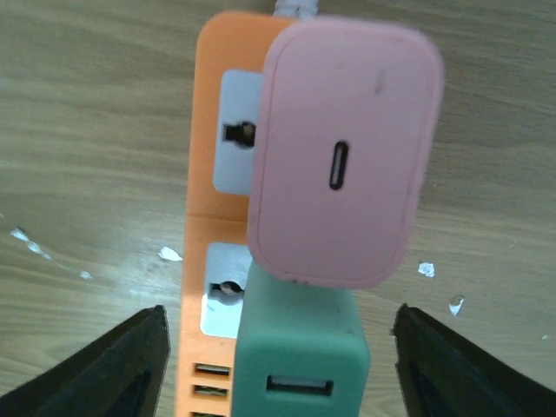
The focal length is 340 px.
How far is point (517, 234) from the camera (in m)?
0.132
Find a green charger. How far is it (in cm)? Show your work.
Pixel: (301, 365)
Opposite edges: (237, 339), (369, 353)
Apparent size = √((369 - 237)² + (353 - 339)²) = 133 px
Real size ≈ 2.4 cm
Depth = focal length · real size / apparent size = 340 · 2.4 / 133 = 6.1 cm
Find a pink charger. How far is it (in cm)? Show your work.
Pixel: (352, 93)
Opposite edges: (328, 285), (360, 22)
Apparent size = √((360 - 328)² + (285 - 22)²) = 265 px
Real size ≈ 4.2 cm
Depth = focal length · real size / apparent size = 340 · 4.2 / 265 = 5.4 cm
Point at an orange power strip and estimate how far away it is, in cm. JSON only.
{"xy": [236, 39], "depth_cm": 8.7}
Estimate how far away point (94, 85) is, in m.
0.121
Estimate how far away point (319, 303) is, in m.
0.069
